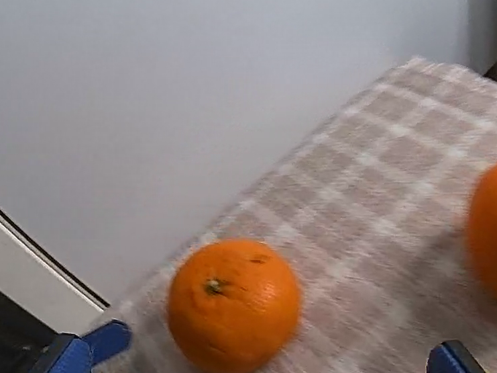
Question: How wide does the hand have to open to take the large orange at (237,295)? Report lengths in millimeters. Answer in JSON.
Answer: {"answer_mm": 69}

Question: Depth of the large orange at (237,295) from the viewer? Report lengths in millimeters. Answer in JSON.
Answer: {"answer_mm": 192}

